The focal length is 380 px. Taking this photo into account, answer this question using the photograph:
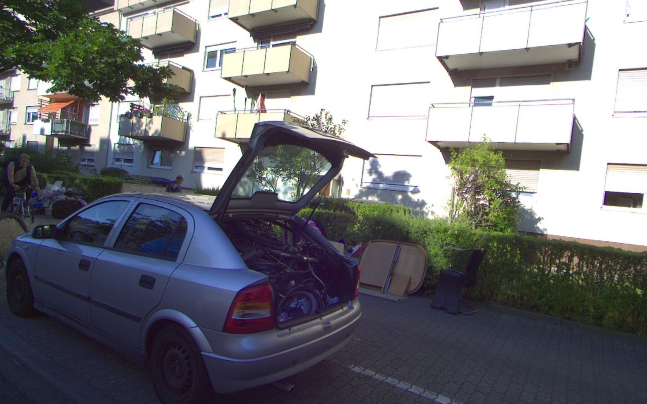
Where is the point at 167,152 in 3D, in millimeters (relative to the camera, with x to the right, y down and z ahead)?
(-9393, -2868, 23475)

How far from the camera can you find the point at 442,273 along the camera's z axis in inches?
244

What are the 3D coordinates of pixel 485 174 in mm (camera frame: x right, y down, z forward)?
(3871, -621, 9036)

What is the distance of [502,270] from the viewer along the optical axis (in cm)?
584

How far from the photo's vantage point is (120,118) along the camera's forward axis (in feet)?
75.1

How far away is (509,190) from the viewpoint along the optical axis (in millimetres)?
10443

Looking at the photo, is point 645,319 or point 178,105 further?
point 178,105

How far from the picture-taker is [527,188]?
12417 mm

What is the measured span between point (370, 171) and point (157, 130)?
12196mm

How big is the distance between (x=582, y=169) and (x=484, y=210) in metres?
3.85

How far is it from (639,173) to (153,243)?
516 inches

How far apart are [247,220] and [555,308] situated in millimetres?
4954

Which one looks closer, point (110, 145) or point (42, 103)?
point (110, 145)

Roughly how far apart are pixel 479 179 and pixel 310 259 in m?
7.04

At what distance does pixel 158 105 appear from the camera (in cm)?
2374

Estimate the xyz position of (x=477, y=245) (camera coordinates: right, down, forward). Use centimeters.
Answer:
(256, 70, 622)

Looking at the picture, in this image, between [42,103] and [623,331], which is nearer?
[623,331]

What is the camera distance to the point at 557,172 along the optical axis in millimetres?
11860

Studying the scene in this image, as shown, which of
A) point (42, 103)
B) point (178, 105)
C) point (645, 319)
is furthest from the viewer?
point (42, 103)

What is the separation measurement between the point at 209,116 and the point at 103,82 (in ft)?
48.7

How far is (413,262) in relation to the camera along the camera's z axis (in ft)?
21.5

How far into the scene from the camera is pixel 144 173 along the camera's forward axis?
23932 millimetres

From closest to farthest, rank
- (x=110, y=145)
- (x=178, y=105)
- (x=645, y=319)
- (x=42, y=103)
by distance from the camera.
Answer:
(x=645, y=319) → (x=178, y=105) → (x=110, y=145) → (x=42, y=103)
